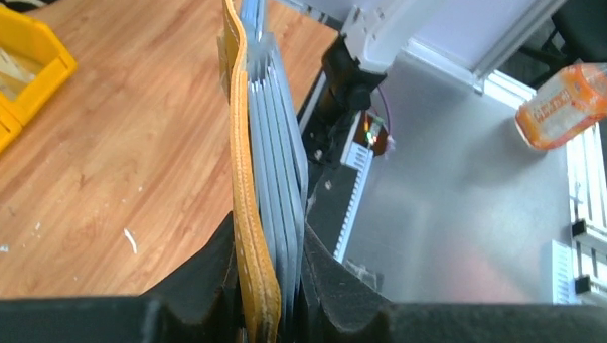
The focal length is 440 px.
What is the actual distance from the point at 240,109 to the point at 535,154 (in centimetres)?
87.8

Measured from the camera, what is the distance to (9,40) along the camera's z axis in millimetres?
561

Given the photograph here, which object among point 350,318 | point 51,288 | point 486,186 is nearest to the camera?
point 350,318

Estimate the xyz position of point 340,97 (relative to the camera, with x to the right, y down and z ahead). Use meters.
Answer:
(0.051, -0.105, 0.621)

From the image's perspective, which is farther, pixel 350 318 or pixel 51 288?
pixel 51 288

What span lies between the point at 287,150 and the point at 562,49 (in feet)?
8.752

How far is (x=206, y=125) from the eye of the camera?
63.5cm

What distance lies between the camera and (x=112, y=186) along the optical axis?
53.9 cm

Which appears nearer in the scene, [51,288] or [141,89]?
[51,288]

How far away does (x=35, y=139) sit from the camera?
0.536 metres

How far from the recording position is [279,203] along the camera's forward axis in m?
0.102

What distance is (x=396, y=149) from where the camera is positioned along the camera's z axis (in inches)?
29.12

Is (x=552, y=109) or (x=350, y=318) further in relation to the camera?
(x=552, y=109)

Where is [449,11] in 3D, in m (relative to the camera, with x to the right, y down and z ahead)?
(0.277, -0.305, 0.844)

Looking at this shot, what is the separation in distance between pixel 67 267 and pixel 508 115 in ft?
2.705

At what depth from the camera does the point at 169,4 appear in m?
0.736

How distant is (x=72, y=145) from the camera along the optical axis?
0.550 m

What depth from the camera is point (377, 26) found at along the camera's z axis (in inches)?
21.89

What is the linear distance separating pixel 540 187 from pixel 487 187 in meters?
0.120

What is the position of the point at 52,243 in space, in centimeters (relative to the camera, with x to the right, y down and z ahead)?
(-29.0, 8.4, 48.1)

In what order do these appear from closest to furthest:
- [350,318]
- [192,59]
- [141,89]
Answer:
[350,318], [141,89], [192,59]

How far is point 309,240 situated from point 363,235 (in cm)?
52.4

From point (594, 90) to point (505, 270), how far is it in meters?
0.336
